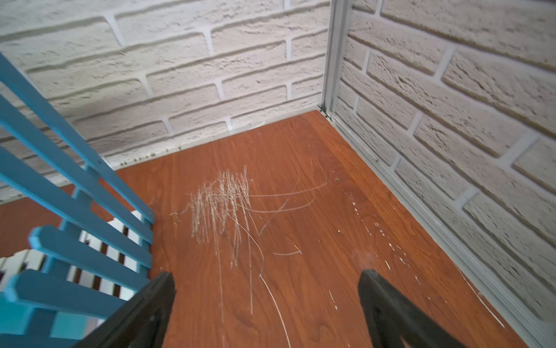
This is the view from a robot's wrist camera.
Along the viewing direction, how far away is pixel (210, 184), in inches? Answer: 15.9 in
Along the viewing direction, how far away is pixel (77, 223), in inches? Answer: 8.0 in
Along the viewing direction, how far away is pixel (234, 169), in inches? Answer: 16.7 in
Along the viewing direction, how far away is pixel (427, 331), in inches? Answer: 2.3 in
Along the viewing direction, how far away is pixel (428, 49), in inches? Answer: 10.3 in
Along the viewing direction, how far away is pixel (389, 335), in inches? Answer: 3.1 in
